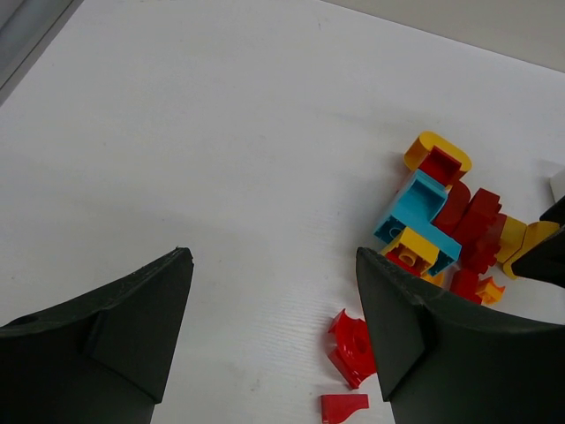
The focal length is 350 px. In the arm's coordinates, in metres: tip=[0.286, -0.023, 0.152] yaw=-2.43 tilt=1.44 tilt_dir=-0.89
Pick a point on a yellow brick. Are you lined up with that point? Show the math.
Yellow brick: at (415, 251)
Where the gripper would land if lowered straight down: (240, 332)
Gap right in the picture ≈ 0.125 m
Gap up in the picture ≈ 0.050 m
Picture right, in the arm's axes = (cos(yaw), sin(yaw)) = (cos(-2.43), sin(-2.43)) = (-0.757, -0.653)
Picture up, in the arm's axes = (-sin(yaw), cos(yaw)) = (0.653, -0.757)
Move = gap right * picture right + gap up * picture up = 0.125 * (-0.757, -0.653) + 0.050 * (0.653, -0.757) = (-0.062, -0.119) m
Target = tip + move = (0.286, -0.023) + (-0.062, -0.119) = (0.224, -0.142) m
Length of the move = sqrt((-0.062)^2 + (-0.119)^2) = 0.134 m
Lined up (within 0.02 m)? 0.134 >= 0.02, so no
